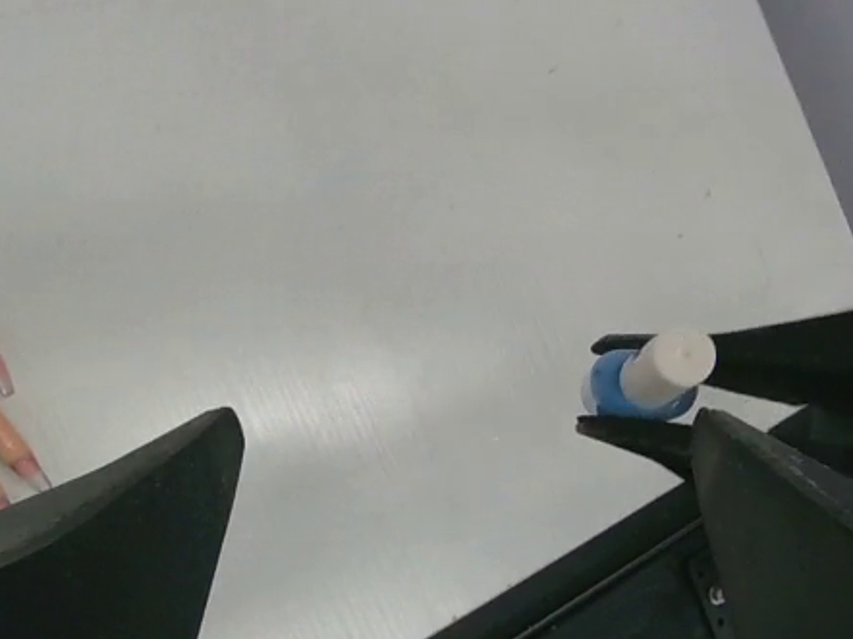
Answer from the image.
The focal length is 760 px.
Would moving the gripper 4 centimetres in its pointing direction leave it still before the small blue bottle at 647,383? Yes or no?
No.
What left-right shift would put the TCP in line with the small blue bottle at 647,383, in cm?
Right by 4.5 centimetres.
